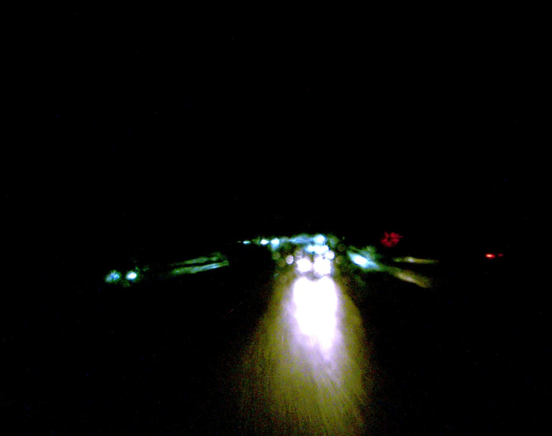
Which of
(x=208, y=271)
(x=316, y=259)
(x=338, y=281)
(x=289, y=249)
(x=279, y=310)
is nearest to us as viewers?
(x=279, y=310)

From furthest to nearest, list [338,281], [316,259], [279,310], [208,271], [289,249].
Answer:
[289,249], [208,271], [316,259], [338,281], [279,310]

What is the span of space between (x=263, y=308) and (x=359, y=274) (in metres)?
11.0

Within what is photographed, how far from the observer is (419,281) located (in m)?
11.3

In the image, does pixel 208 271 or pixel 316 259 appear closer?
pixel 316 259

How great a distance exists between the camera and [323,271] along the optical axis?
73.9ft

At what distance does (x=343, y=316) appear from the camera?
897 cm

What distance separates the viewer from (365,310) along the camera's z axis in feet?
32.5

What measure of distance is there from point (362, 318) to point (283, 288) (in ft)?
21.7

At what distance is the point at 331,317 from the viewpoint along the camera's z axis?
29.0 feet

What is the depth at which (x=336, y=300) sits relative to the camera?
11.6 metres

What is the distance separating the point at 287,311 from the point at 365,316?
200 centimetres

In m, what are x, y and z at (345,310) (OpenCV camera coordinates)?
(1.82, 2.43, 9.88)

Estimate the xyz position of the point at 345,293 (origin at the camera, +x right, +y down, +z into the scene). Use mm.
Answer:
(2432, 2660, 13235)

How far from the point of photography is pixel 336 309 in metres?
10.1

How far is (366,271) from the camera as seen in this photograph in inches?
860

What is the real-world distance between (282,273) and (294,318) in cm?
1425

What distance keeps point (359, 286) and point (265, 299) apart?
5.26 m

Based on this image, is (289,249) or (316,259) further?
(289,249)

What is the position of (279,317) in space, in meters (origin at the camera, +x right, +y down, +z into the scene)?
(0.08, 2.40, 9.04)

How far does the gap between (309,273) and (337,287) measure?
22.9ft

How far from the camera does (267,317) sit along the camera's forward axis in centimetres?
932
